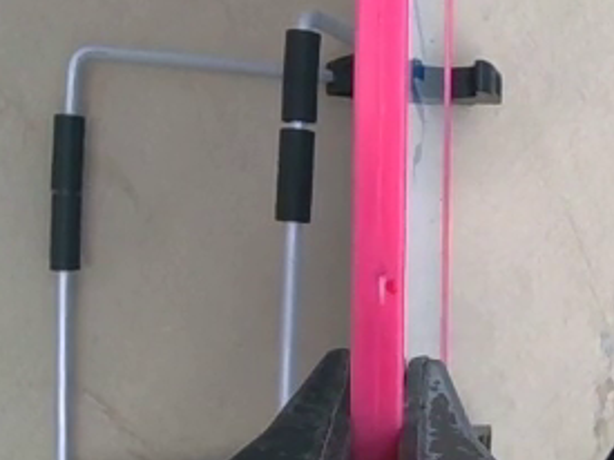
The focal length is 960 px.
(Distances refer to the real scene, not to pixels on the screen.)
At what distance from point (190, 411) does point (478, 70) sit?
7.02 inches

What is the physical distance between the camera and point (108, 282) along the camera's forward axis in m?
0.350

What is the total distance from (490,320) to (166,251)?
0.492 ft

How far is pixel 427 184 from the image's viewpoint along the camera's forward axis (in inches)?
15.83

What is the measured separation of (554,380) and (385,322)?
1.152 ft

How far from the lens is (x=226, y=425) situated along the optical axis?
1.218ft

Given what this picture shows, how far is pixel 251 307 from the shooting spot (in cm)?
37.3

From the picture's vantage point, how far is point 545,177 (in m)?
0.430

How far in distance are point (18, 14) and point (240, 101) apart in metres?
0.082

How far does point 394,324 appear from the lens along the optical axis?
0.110 m

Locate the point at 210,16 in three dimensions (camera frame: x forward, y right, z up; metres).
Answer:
(0.360, -0.034, 0.079)

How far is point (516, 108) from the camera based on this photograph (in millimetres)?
421

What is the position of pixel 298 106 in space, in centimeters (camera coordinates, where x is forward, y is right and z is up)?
(36.6, -0.2, 4.7)

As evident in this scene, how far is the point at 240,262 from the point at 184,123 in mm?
56

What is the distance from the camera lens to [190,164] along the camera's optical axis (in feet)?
1.180

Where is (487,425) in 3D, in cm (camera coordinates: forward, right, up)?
(42.4, 8.2, -8.7)

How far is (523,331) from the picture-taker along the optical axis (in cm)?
42.9
